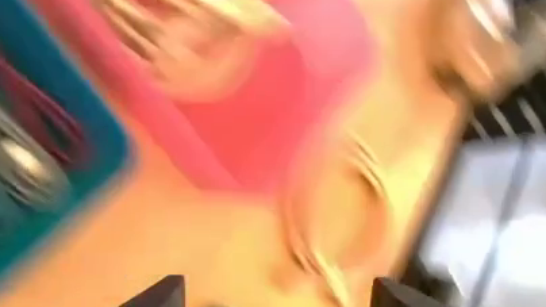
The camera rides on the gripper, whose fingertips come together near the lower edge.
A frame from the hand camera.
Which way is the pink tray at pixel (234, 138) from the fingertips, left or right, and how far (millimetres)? Best guess: 13 mm left.
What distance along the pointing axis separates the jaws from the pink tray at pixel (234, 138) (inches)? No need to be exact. Close to 10 in.
